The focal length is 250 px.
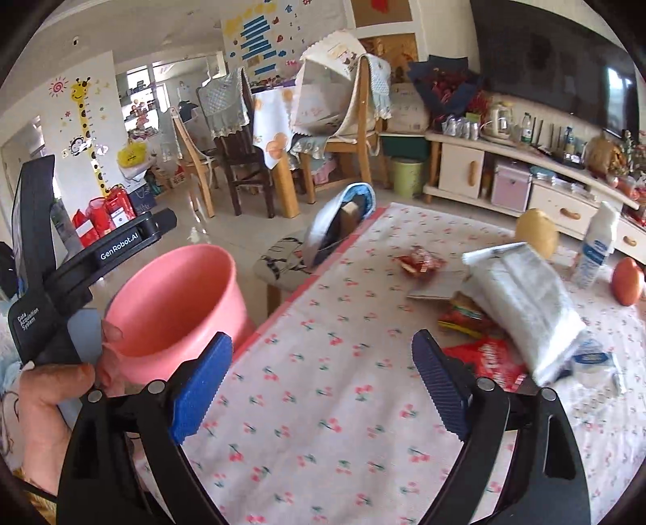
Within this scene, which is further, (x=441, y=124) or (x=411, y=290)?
(x=441, y=124)

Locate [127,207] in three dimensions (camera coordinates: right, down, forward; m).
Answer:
(-2.256, -0.686, 2.123)

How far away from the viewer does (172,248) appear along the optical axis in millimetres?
1557

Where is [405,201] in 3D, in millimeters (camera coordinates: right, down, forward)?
(512, -418, 1483)

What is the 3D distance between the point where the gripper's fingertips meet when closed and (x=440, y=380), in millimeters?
66

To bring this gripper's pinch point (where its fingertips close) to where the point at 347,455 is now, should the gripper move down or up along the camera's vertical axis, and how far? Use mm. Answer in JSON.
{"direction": "down", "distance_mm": 114}

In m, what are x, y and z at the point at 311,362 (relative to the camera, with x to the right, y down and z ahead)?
(-0.013, 0.094, 0.234)

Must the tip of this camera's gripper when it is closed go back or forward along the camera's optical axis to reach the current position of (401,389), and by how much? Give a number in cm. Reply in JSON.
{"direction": "forward", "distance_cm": 6.8}

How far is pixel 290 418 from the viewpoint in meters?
0.188

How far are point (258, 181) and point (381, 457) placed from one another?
1.533 metres

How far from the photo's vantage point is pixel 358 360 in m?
0.228

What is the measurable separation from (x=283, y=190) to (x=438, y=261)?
1.224m

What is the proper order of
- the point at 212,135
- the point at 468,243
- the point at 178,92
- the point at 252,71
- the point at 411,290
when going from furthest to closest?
the point at 178,92 → the point at 252,71 → the point at 212,135 → the point at 468,243 → the point at 411,290

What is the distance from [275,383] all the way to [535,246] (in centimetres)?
38.9

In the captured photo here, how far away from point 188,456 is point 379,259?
0.338m

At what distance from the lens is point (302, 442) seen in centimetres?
17.0

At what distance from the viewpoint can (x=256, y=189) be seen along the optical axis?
1.914 m

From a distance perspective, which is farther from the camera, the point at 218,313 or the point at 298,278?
the point at 298,278

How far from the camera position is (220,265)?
331 mm

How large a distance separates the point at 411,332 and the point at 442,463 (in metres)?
0.141

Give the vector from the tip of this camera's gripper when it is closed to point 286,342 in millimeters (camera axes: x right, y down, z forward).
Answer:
(-42, 44, 127)

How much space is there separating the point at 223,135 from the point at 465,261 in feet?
4.677

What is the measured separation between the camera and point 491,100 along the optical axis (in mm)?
974

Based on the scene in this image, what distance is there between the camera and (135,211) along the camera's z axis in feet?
7.537

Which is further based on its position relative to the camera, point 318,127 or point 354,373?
point 318,127

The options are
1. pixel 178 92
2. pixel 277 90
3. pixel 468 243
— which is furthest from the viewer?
pixel 178 92

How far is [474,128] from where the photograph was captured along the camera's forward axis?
987mm
